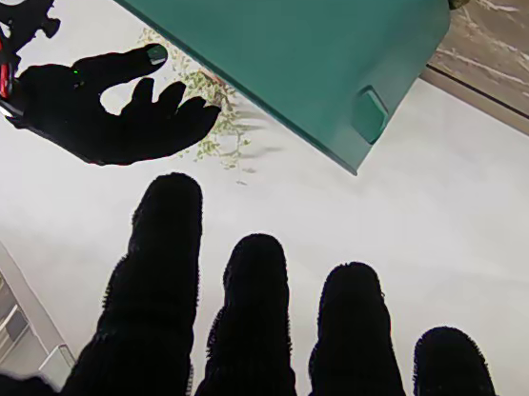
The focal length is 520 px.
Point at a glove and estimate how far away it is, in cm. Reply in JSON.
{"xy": [155, 128], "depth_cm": 43.6}
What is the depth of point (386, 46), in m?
0.329
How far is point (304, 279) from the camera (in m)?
0.667
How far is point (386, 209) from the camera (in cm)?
63.6
